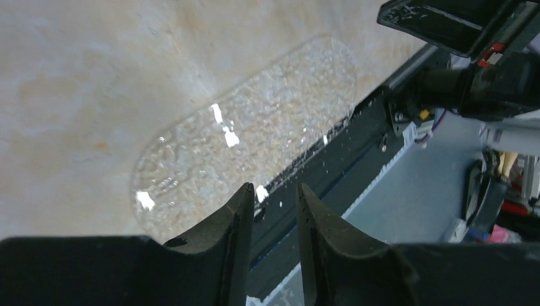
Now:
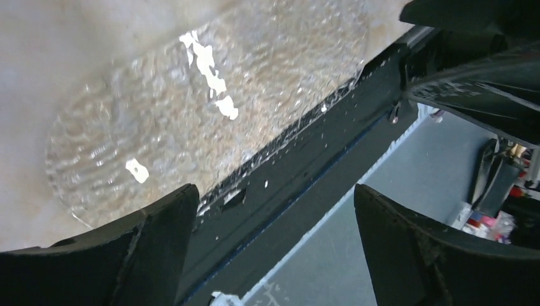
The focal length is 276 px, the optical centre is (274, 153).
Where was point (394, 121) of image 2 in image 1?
[383, 149]
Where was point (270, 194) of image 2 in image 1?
[283, 212]
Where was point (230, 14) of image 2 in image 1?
[253, 79]
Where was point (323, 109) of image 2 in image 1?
[324, 143]
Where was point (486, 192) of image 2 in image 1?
[478, 209]
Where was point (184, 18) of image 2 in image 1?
[223, 85]
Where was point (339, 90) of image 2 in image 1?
[336, 127]
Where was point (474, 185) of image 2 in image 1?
[466, 203]
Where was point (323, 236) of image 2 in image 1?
hidden
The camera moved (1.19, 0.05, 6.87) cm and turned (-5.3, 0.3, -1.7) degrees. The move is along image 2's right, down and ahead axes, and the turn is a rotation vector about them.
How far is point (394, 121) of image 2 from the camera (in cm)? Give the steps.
Match in image 1: (383, 149)
Lens distortion: small
Corrected for the turn = (383, 149) rotated by (5.3, -0.3, 1.7) degrees = (382, 127)
Shift in x = 382 - 394 = -12 px
Pixels from centre = 382 - 274 = 108 px
Depth = (focal length * move right - pixels from centre * move ahead) / shift = (276 * 1.19 - 108 * 6.87) / (-12) = (328.44 - 741.96) / (-12) = -413.52 / (-12) = 34.5 cm
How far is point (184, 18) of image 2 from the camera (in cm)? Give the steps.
Match in image 1: (223, 85)
Lens distortion: small
Corrected for the turn = (223, 85) rotated by (5.3, -0.3, 1.7) degrees = (223, 56)
Shift in x = 223 - 184 = 39 px
Pixels from centre = 223 - 274 = -51 px
Depth = (focal length * move right - pixels from centre * move ahead) / shift = (276 * 1.19 - (-51) * 6.87) / 39 = (328.44 - (-350.37)) / 39 = 678.81 / 39 = 17.4 cm
